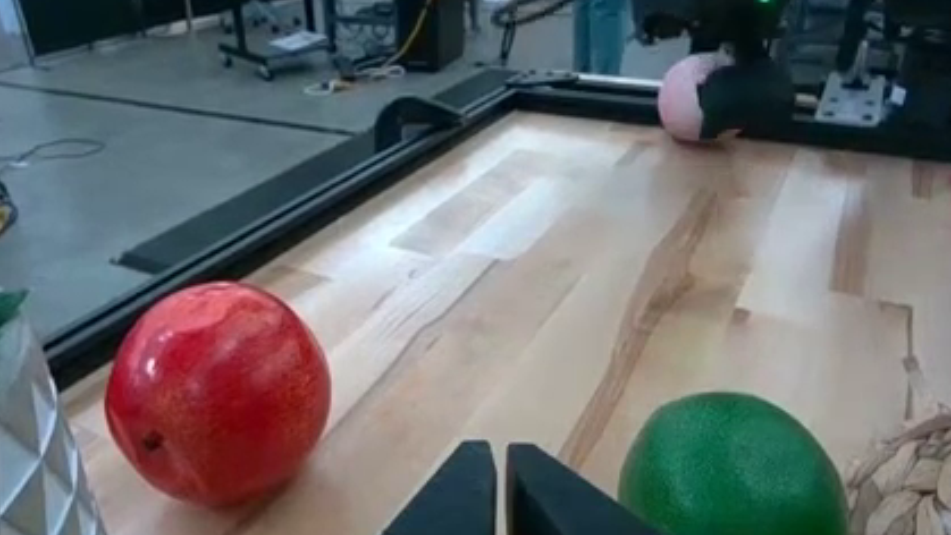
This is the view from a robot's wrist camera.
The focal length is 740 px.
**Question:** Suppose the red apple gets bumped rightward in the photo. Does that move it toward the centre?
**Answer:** Yes.

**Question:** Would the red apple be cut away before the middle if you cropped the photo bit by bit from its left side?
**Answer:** Yes.

